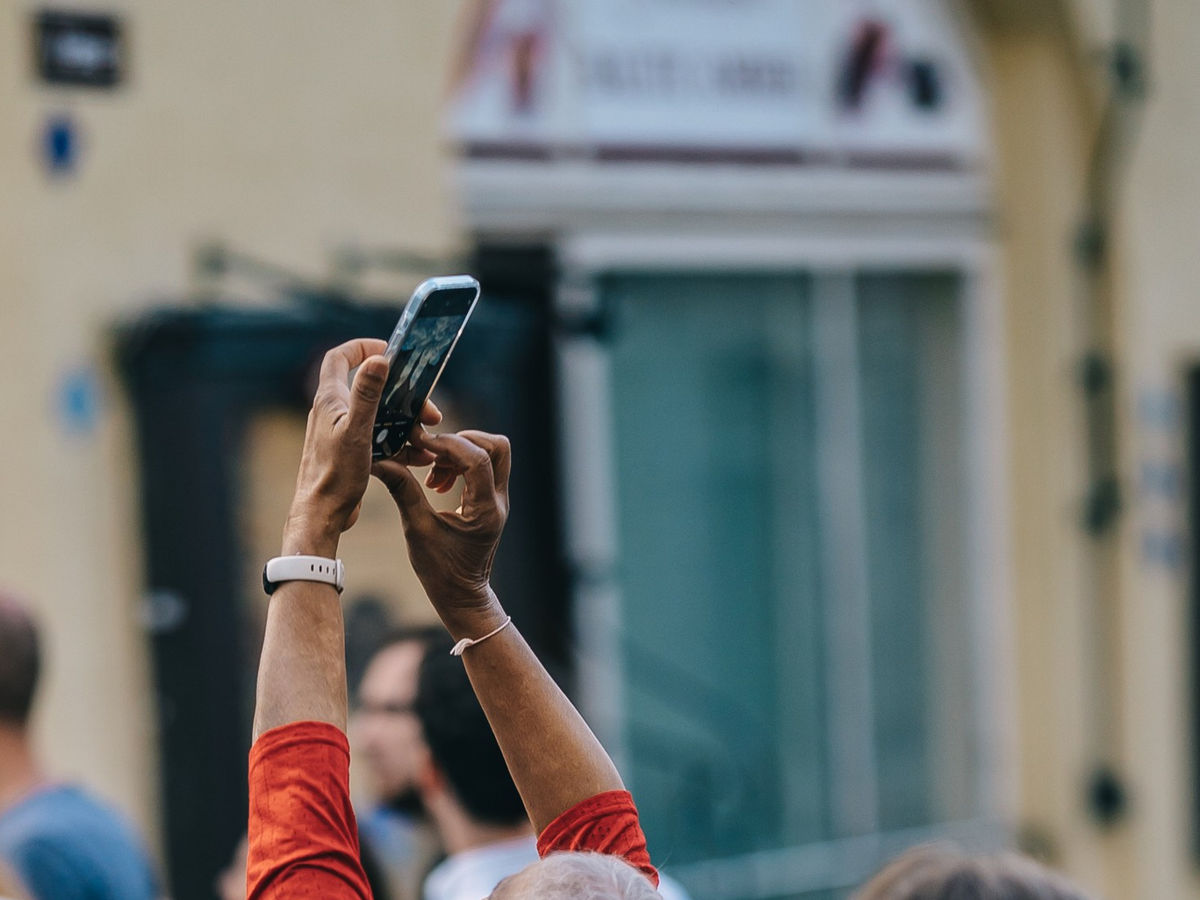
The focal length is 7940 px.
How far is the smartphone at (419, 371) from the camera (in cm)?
600.0
